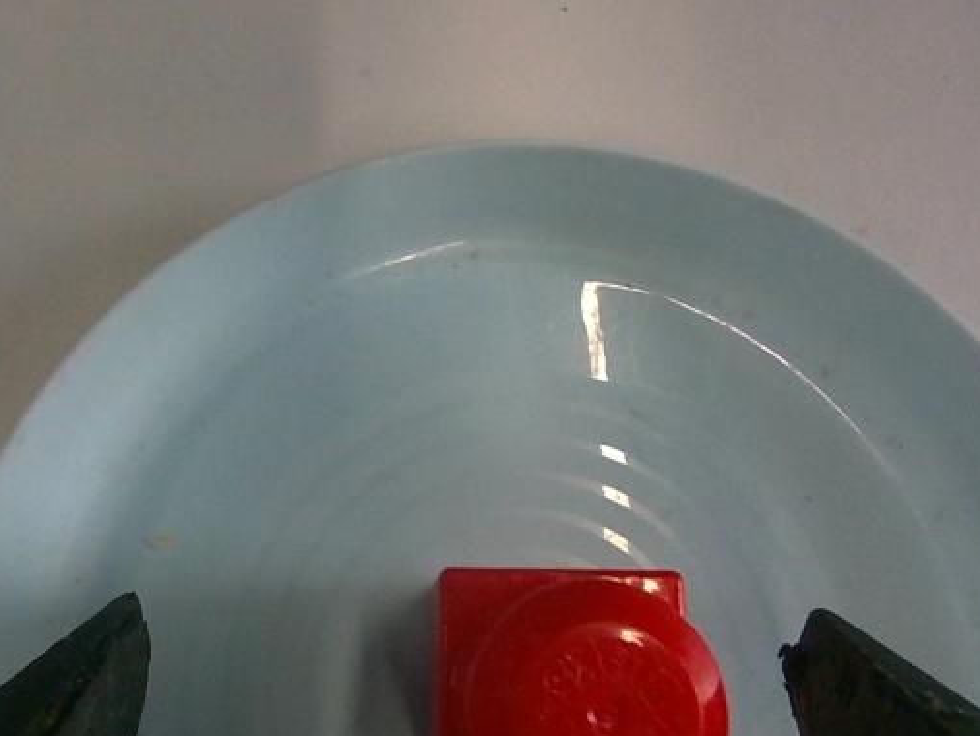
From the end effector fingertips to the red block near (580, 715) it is 3cm.
